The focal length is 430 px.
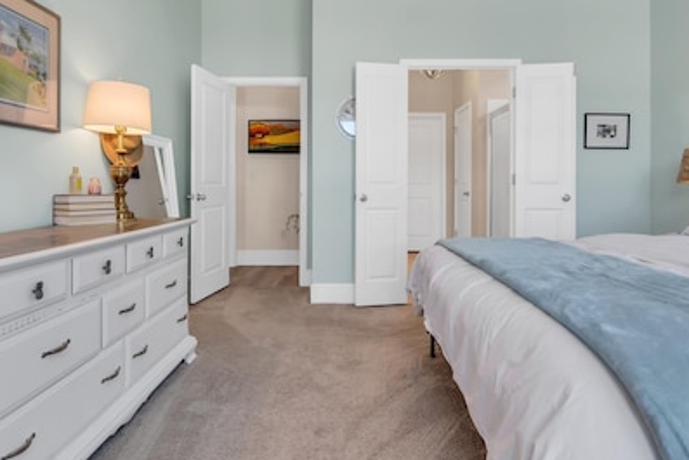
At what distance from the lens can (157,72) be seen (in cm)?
322

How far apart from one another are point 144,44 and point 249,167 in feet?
8.68

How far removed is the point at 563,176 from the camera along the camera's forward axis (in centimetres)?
361

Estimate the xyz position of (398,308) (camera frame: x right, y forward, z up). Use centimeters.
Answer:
(43, 366, -62)

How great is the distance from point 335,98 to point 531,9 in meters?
1.84

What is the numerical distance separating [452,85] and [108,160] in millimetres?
5071

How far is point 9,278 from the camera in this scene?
1198 mm

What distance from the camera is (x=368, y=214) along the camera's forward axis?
3.68 metres

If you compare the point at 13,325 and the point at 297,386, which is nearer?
the point at 13,325

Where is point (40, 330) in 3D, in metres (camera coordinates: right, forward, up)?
(-0.92, 1.33, -0.30)

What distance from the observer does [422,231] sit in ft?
21.3

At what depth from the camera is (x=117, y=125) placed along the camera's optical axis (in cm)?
216

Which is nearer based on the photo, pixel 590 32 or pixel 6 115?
pixel 6 115

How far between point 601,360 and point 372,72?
3072mm

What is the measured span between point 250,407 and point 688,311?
1.71m

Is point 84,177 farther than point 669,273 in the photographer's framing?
Yes

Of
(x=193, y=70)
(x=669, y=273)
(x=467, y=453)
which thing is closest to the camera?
(x=669, y=273)

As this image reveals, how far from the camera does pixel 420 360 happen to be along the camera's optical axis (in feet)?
8.46

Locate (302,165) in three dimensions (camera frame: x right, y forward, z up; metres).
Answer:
(-0.43, 4.37, 0.67)

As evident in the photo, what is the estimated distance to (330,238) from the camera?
3.82 m

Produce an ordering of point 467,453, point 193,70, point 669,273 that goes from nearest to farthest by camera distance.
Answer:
point 669,273, point 467,453, point 193,70

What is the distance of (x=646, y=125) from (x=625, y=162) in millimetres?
346

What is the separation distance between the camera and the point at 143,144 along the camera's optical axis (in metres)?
2.95
